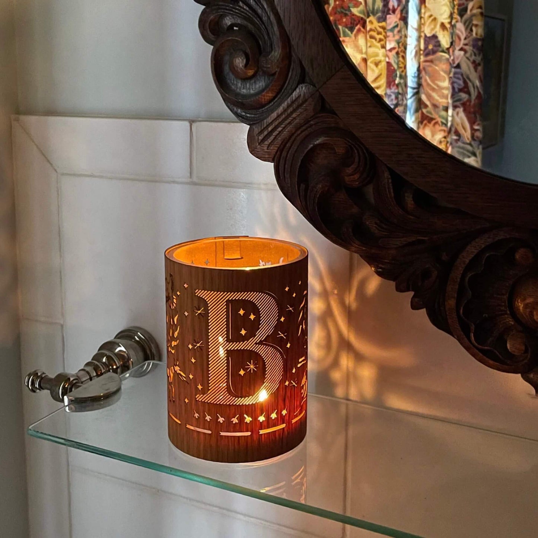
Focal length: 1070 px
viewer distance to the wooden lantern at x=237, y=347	529mm
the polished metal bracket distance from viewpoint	643mm
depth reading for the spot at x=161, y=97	643mm
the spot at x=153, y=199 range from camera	655mm
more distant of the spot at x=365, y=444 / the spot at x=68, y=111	the spot at x=68, y=111
